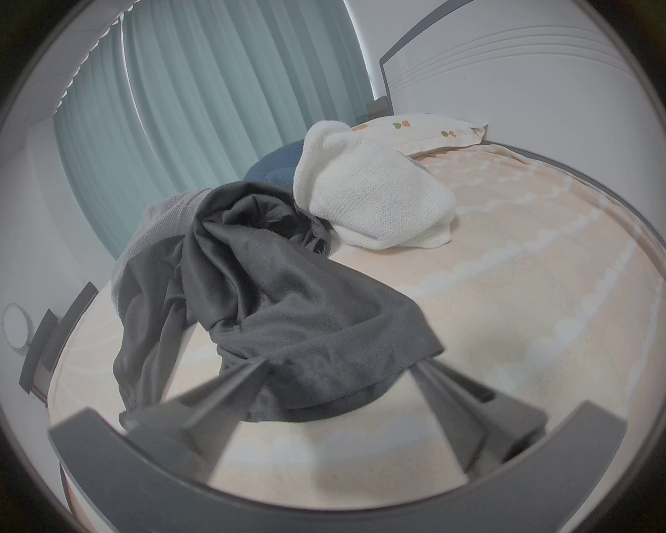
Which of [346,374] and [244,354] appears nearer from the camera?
[346,374]

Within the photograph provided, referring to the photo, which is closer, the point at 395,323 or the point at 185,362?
the point at 395,323

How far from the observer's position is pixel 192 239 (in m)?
0.154

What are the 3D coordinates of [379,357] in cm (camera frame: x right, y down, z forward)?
(2.4, 4.6, 8.4)

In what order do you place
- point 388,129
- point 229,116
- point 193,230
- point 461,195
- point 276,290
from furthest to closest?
point 229,116
point 388,129
point 461,195
point 193,230
point 276,290

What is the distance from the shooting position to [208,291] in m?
0.139

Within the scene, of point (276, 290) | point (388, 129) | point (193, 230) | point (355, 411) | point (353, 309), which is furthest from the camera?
point (388, 129)

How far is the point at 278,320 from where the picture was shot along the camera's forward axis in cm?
11.2

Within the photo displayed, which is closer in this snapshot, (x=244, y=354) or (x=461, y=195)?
(x=244, y=354)

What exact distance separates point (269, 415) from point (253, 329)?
0.187ft

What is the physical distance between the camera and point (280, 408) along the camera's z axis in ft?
0.259

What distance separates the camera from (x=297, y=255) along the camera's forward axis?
0.132 meters

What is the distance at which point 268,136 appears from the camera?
1.041m

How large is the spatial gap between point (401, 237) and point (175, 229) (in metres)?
0.267

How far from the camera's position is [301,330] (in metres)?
0.104

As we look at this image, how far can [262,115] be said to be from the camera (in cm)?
94.3

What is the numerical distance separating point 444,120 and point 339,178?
19.73 inches

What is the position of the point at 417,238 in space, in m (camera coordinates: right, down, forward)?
(0.072, -0.024, 0.143)

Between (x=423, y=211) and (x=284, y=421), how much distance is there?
0.172 metres

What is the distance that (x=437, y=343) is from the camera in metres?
0.083

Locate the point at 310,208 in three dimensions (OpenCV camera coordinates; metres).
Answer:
(-0.021, -0.057, 0.171)

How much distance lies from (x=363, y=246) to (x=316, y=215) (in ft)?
0.187

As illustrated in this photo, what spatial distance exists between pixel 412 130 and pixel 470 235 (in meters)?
0.385
